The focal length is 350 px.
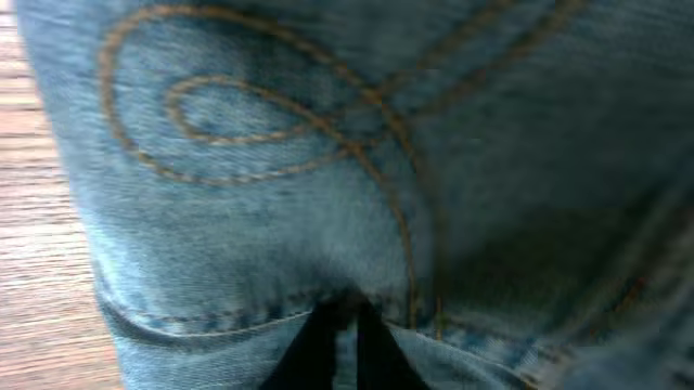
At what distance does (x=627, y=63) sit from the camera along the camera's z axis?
0.085 m

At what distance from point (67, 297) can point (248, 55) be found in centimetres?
8.2

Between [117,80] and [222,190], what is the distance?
0.097ft

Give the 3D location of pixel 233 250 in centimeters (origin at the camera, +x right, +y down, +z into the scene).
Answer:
(-2.9, 1.4, 8.9)

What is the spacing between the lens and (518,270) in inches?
4.29

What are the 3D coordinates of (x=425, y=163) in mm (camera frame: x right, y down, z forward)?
(19, -8, 87)

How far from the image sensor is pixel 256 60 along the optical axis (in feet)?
0.228

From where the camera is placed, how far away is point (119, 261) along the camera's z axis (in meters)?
0.086

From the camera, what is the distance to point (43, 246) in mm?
85

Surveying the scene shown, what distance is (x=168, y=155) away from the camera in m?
0.075

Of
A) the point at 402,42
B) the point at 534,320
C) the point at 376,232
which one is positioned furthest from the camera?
the point at 534,320

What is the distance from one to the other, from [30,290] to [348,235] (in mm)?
83

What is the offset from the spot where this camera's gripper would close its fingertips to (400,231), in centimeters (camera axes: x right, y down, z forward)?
(1.5, -2.4, 0.0)

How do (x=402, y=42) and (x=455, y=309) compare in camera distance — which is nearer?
(x=402, y=42)

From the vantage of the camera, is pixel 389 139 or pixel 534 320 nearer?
pixel 389 139

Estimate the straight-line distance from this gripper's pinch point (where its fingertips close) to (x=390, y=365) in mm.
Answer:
35

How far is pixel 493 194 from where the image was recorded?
95 millimetres

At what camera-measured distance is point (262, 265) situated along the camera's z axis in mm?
92

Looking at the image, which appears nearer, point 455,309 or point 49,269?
point 49,269

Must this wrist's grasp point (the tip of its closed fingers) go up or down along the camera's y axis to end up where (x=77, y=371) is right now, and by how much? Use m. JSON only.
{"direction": "down", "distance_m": 0.020}

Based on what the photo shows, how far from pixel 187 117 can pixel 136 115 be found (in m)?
0.010

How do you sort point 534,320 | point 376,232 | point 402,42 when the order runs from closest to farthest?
point 402,42 → point 376,232 → point 534,320

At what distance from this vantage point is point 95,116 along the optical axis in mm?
71

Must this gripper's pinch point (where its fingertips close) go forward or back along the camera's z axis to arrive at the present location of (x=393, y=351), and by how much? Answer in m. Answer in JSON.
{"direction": "back", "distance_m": 0.029}

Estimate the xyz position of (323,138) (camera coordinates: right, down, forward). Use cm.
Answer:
(-0.5, -1.3, 8.0)

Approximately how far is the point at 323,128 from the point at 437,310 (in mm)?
67

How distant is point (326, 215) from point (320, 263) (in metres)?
0.015
